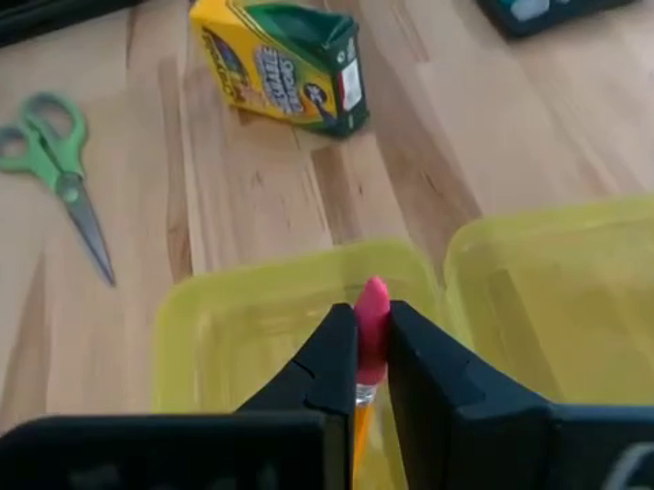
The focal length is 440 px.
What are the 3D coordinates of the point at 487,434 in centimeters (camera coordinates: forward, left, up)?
(4.8, -1.7, -2.1)

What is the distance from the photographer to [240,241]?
274 mm

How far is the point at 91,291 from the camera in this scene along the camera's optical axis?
27.5cm

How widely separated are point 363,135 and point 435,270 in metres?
0.106

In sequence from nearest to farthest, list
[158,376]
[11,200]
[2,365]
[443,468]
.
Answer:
[443,468] < [158,376] < [2,365] < [11,200]

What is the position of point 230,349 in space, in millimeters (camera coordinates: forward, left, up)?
(243, 53, -57)

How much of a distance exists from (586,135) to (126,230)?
29.6 centimetres

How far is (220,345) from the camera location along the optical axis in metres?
0.245

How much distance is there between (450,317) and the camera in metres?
0.229

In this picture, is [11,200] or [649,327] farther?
[11,200]

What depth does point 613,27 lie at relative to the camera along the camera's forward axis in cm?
29.5

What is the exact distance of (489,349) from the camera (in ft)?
0.726

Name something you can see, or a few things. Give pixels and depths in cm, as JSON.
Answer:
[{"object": "pink eraser", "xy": [372, 296], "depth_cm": 10.0}]

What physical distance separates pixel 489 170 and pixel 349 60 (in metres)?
0.105

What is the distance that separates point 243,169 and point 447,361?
0.248m

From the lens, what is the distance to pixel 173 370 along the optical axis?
0.795ft

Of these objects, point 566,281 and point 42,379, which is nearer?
point 566,281

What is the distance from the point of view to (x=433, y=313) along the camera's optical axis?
23.0 centimetres
